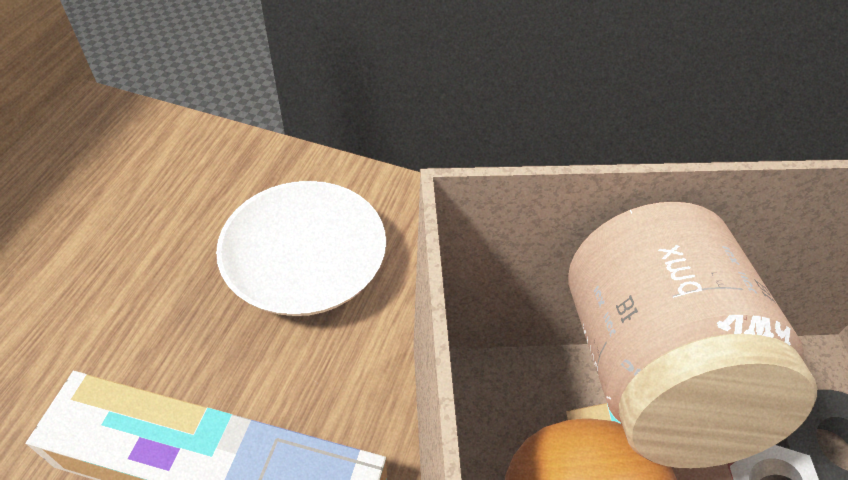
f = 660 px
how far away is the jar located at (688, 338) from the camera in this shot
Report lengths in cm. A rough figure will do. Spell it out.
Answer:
twenty-six centimetres
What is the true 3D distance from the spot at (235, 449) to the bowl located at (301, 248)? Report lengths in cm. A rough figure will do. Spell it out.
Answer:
seventeen centimetres
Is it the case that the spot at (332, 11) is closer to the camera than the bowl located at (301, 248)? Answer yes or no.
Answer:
no
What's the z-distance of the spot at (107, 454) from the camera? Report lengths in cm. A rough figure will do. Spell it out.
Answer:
thirty-five centimetres
